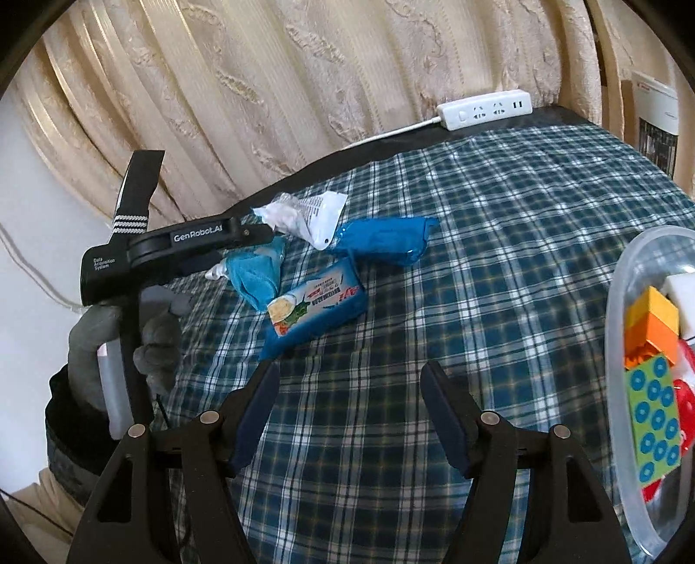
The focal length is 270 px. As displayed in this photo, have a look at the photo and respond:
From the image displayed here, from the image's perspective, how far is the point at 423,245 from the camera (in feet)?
0.658

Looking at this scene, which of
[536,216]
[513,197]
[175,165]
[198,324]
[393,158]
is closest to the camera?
[536,216]

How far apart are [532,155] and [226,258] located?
1.206 feet

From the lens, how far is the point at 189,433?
0.062 meters

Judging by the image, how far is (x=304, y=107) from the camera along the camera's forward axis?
0.378 meters

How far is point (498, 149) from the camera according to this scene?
0.271 metres

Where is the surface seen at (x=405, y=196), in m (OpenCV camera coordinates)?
(0.063, -0.108, 0.280)

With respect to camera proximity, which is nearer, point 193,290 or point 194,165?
point 193,290

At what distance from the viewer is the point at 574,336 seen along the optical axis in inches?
4.61

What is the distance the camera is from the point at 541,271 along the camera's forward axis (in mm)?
153

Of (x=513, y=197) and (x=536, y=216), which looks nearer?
(x=536, y=216)

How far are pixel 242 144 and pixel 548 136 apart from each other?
53.2cm

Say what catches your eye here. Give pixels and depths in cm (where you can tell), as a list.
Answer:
- white power strip (487, 111): 32.6 cm
- curtain (304, 87): 34.4 cm
- clear plastic container (617, 304)

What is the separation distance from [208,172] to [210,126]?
10.5 cm

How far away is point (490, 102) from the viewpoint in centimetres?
31.5

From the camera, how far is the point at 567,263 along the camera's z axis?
14.5 cm

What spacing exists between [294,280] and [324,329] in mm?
88

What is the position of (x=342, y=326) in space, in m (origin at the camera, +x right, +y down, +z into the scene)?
(-0.005, 0.025, 0.204)
